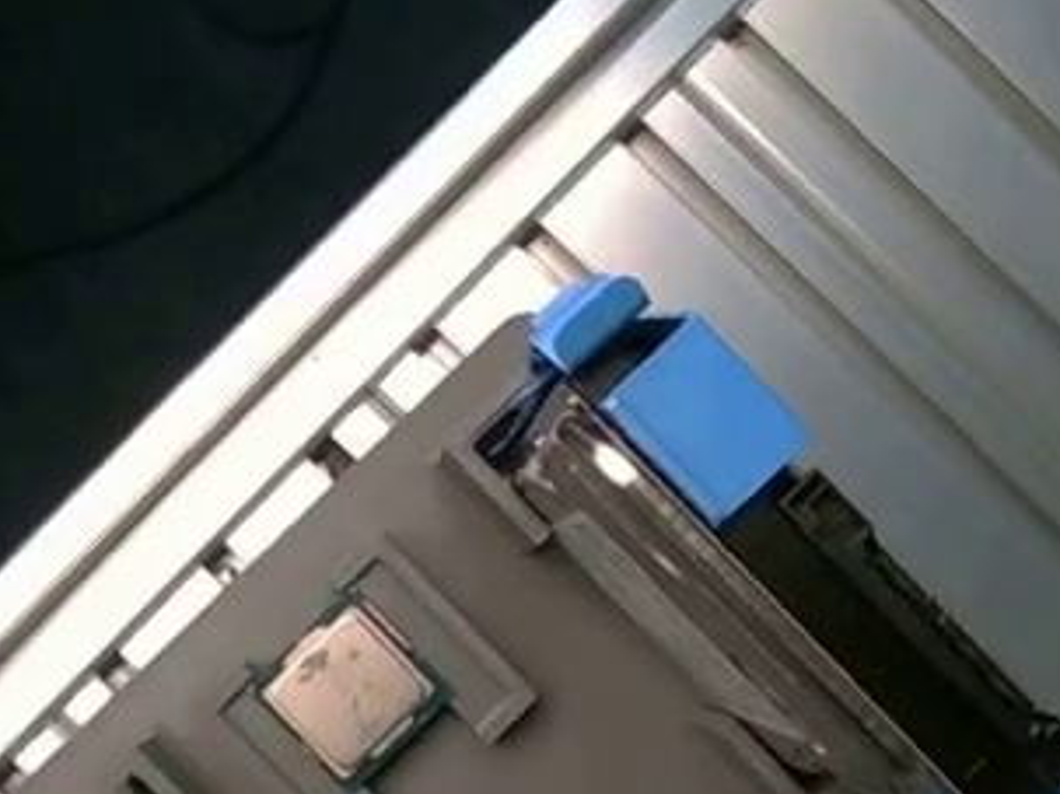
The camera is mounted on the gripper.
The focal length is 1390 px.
the processor chip width estimate: 3.5 cm.
